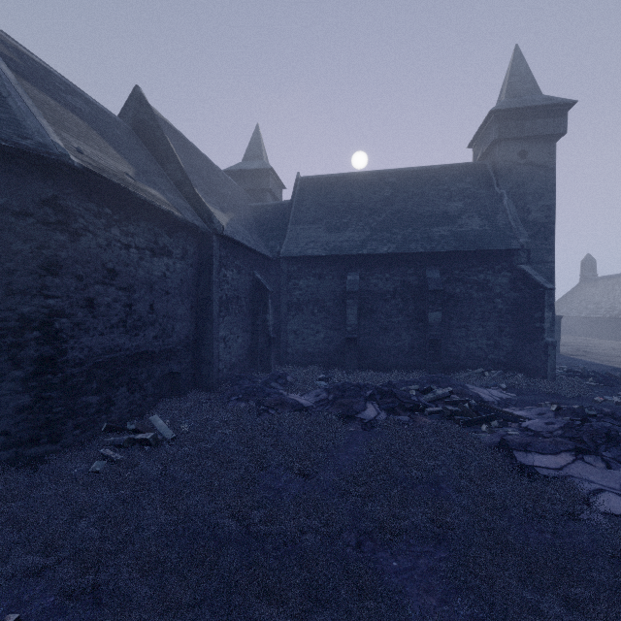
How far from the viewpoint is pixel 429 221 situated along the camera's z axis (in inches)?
717

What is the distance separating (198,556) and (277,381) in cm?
970

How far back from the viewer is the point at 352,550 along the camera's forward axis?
15.8 feet

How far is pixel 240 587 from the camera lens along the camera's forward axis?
12.5ft

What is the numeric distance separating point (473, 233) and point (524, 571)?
16.4 m

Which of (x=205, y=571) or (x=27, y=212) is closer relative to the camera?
(x=205, y=571)

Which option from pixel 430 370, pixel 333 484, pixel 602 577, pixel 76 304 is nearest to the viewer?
pixel 602 577

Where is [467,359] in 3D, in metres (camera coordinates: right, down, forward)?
(8.46, 2.65, 16.77)

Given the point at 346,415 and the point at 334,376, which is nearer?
the point at 346,415

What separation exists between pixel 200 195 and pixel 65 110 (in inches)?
196

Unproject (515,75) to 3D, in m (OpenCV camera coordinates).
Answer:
(12.60, -14.45, 19.06)

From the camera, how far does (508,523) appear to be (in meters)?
5.07

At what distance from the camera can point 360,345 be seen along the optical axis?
17.9 meters

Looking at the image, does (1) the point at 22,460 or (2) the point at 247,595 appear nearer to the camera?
(2) the point at 247,595

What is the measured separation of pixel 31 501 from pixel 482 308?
1830 centimetres

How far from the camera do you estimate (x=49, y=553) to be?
15.1 feet

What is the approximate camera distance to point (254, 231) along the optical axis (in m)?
20.2

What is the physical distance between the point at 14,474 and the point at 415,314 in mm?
16504

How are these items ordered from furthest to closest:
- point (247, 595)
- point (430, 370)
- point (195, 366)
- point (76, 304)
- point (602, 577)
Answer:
point (430, 370) > point (195, 366) > point (76, 304) > point (602, 577) > point (247, 595)

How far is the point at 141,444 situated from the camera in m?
7.72

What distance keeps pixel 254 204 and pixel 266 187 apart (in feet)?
9.95

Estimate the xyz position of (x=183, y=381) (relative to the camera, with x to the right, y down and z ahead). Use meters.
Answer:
(-4.99, 2.81, 12.24)

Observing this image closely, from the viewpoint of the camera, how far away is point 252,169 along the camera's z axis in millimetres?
25484
